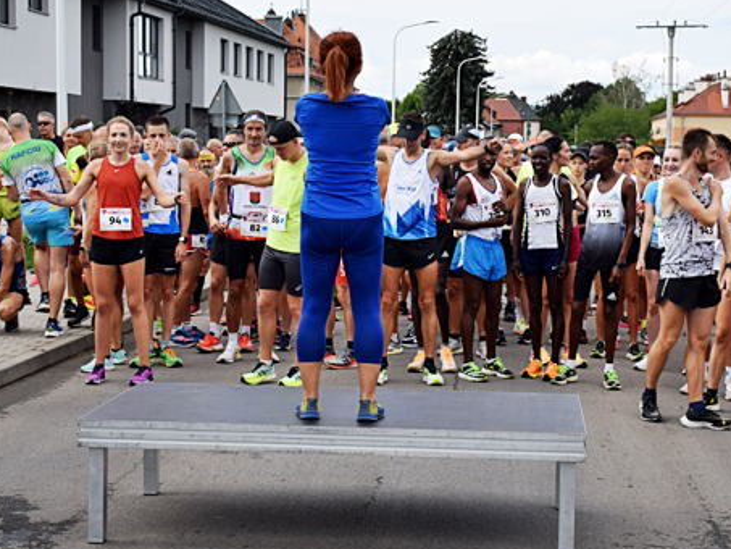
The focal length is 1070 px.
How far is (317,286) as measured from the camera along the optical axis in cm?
567

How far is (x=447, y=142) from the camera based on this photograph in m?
12.8

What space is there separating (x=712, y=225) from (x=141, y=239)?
462 centimetres

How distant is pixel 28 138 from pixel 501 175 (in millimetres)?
5305

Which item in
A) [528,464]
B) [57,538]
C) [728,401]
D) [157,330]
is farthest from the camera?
[157,330]

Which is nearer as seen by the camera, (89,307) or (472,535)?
(472,535)

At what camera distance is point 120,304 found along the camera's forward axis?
984 centimetres

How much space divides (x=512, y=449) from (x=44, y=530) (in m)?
2.37

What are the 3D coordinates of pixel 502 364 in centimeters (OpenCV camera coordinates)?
(132, 86, 1028)

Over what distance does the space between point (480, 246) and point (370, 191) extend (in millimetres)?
4282

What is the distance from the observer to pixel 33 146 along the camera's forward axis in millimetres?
11626

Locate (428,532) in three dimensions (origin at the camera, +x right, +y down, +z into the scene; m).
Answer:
(0.32, 1.31, 5.50)

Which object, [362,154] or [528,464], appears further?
[528,464]

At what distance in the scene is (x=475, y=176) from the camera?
9.93 m

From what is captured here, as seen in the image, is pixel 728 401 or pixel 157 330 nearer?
pixel 728 401

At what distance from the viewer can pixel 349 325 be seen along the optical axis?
1060 cm

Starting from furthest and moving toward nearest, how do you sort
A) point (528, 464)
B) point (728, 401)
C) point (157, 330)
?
point (157, 330), point (728, 401), point (528, 464)

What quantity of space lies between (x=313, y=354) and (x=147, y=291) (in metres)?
5.26

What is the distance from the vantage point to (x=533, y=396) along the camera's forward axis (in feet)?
19.6

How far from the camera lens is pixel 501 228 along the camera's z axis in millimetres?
9805

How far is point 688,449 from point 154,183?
4.87 metres

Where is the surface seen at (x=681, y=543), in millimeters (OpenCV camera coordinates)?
(1577, 1338, 5353)

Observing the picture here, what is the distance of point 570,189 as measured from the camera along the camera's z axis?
9991 millimetres
